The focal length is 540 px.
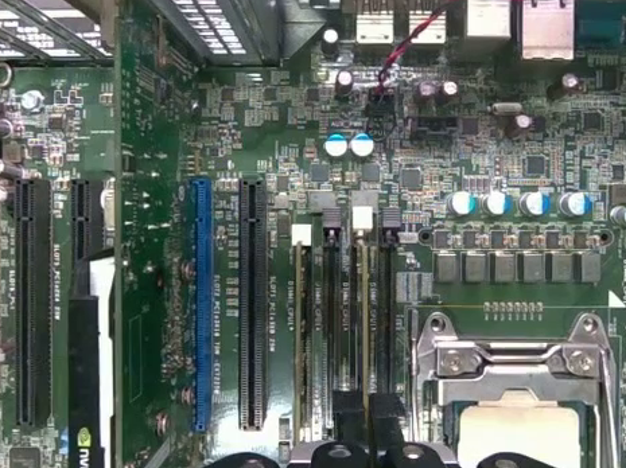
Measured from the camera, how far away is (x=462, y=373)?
19.2cm

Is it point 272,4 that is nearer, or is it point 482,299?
point 272,4

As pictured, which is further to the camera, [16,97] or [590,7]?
[16,97]

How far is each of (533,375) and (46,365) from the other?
179 mm

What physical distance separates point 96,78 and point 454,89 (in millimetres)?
132

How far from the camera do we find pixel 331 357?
19.5cm

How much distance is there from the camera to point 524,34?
0.16m

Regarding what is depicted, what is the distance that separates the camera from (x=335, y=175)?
196 mm

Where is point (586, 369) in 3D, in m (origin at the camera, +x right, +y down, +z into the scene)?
(0.099, 0.049, 0.190)

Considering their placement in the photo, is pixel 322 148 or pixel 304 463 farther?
pixel 322 148

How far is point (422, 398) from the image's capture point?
0.20m

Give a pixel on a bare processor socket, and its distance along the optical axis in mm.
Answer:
[521,386], 191 mm

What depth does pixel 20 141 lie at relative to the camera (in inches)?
7.92

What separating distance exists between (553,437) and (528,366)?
0.086 ft

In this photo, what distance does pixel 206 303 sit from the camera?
7.63 inches

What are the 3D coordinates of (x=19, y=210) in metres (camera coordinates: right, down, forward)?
(-0.106, -0.009, 0.195)

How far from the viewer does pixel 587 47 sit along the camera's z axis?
0.623 feet

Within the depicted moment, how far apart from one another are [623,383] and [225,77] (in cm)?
18.7
